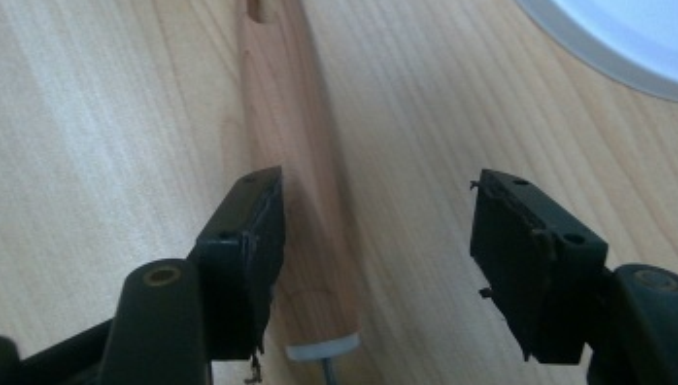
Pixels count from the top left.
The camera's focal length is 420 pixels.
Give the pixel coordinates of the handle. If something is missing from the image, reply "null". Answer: (286, 115)
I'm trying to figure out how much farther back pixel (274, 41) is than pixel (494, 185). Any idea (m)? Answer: Approximately 0.029 metres.
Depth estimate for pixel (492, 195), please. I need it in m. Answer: Approximately 0.091 metres.
